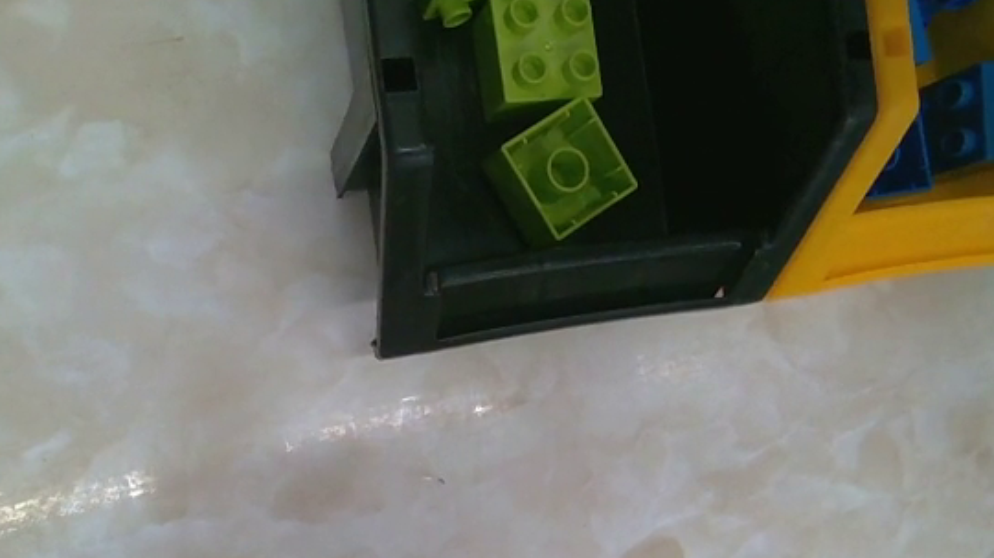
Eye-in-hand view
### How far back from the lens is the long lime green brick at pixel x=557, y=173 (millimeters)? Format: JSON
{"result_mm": 221}

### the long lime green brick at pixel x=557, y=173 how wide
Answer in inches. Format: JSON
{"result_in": 1.4}

